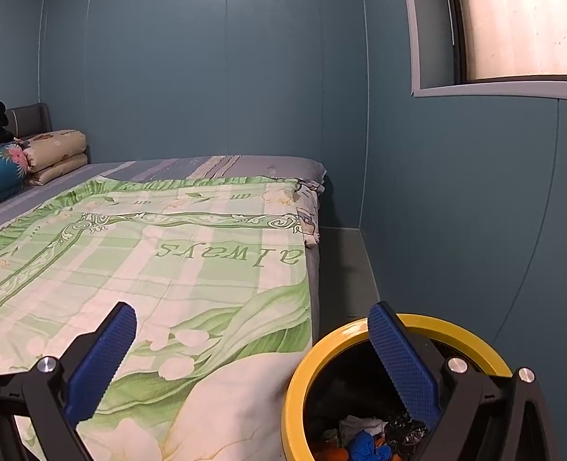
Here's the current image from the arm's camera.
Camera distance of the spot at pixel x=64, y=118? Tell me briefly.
The camera is 1771 mm from the spot at pixel x=64, y=118.
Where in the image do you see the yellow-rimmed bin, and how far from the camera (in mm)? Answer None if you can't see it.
x=300, y=376, 266 mm
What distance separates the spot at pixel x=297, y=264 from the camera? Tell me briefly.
About 606 mm from the camera.
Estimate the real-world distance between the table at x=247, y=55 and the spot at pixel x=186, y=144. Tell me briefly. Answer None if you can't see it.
None
